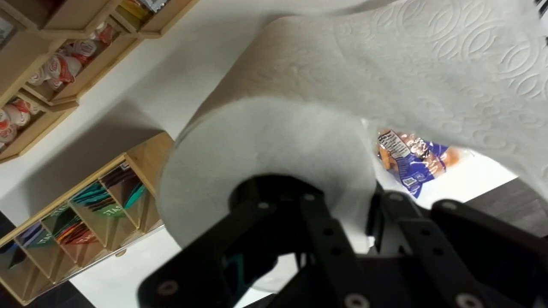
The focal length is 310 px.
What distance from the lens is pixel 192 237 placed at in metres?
0.157

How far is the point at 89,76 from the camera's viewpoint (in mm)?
434

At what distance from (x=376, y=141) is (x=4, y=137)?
526 millimetres

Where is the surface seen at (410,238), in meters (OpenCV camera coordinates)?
(0.043, 0.026, 0.100)

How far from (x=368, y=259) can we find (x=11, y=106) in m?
0.545

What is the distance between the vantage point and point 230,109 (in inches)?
4.92

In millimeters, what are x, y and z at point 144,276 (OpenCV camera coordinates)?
(-239, 219, 567)

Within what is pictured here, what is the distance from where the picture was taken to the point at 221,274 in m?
0.096

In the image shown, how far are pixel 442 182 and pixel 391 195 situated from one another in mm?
321

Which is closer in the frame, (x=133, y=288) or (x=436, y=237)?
(x=436, y=237)

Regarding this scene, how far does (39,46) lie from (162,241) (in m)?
0.345

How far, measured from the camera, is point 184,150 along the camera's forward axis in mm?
135

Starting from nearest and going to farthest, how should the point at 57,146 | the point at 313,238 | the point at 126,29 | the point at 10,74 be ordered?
the point at 313,238
the point at 10,74
the point at 126,29
the point at 57,146

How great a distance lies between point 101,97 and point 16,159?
218 mm

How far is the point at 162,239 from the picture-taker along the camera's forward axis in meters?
0.529

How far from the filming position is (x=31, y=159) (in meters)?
0.530

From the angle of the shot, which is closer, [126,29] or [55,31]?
[55,31]

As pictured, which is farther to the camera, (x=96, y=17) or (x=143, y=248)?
(x=143, y=248)

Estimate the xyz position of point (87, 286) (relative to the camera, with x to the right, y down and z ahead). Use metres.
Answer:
(-0.364, 0.252, 0.604)

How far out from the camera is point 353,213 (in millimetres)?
141

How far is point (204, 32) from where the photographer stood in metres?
0.405

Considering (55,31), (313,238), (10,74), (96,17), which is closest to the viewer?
(313,238)
